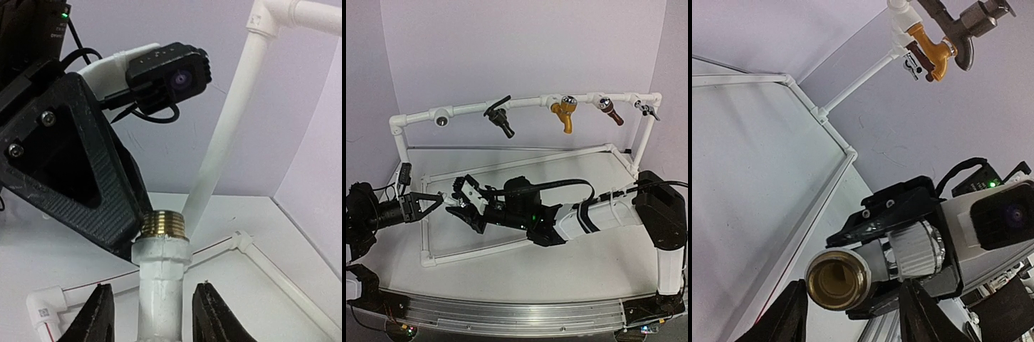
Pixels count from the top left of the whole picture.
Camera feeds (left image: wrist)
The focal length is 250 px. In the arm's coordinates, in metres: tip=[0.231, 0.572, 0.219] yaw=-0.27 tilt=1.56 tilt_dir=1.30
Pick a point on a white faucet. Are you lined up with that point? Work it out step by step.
White faucet: at (161, 279)
Going straight down, the gripper lands at: (157, 294)
Offset right in the picture ≈ -0.002 m
Offset up in the picture ≈ -0.003 m
Picture right, in the arm's axes = (cos(yaw), sin(yaw)) = (cos(-0.27), sin(-0.27)) = (0.964, -0.267)
Picture up, in the arm's axes = (-sin(yaw), cos(yaw)) = (0.267, 0.964)
Move = offset right * picture right + offset up * picture up = -0.002 * (0.964, -0.267) + (-0.003) * (0.267, 0.964) = (-0.003, -0.002) m
Target = tip + move = (0.231, 0.572) + (-0.003, -0.002) = (0.228, 0.570) m
Length of the move = sqrt((-0.003)^2 + (-0.002)^2) = 0.004 m
Lined up (within 0.02 m)? 0.004 < 0.02, so yes
